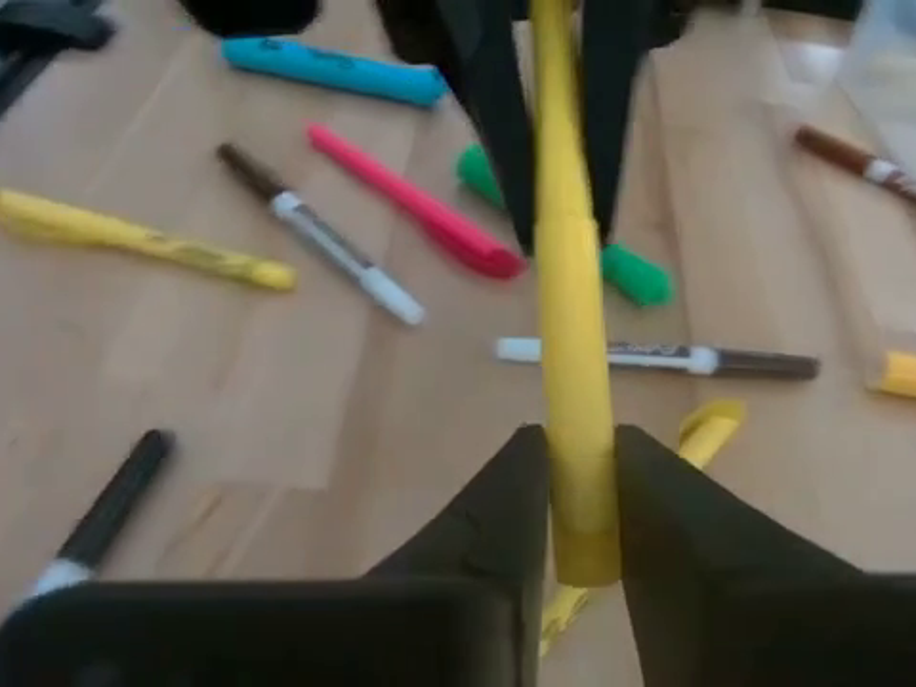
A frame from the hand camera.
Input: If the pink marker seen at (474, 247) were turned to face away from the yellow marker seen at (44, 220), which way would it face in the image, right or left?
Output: Right.
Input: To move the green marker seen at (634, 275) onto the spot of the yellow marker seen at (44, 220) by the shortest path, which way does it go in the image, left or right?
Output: Left.
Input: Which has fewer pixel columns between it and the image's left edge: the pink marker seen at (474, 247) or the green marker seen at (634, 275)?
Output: The pink marker.
